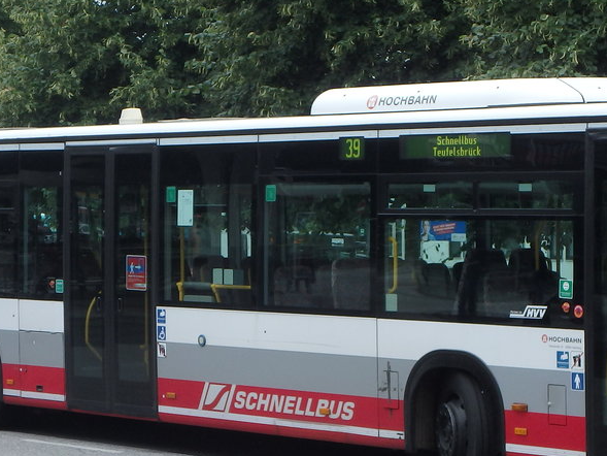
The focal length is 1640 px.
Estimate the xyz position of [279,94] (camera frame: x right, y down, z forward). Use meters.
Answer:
(-0.38, -2.14, 26.42)

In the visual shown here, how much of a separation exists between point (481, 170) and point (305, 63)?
15.5 m

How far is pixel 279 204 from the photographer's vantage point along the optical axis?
1338 centimetres

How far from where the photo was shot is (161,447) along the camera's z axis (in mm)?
15305

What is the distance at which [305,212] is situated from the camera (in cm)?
1318

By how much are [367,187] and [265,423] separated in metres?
2.29

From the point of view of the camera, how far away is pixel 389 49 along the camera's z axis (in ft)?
86.4

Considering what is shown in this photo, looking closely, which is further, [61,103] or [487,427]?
[61,103]

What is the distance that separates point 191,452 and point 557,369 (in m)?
4.77

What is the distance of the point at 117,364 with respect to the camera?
14860 mm

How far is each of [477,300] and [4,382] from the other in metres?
6.16

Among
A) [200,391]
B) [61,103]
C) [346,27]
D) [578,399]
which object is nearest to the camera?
[578,399]

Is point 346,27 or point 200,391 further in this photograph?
point 346,27

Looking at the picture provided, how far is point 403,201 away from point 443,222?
47 cm

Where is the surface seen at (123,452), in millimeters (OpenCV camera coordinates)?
(-1625, 2021, 14771)

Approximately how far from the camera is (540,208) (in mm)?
11298

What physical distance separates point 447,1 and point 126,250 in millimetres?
11652

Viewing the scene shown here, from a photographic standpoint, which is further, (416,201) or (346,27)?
(346,27)

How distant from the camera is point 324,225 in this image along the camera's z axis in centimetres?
1301

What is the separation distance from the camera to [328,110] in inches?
524

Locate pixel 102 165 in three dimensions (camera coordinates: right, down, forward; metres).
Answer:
(-1.84, -0.57, 15.14)

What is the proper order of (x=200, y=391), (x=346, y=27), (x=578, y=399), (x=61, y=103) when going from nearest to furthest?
(x=578, y=399) < (x=200, y=391) < (x=346, y=27) < (x=61, y=103)

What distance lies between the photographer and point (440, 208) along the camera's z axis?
1203 cm
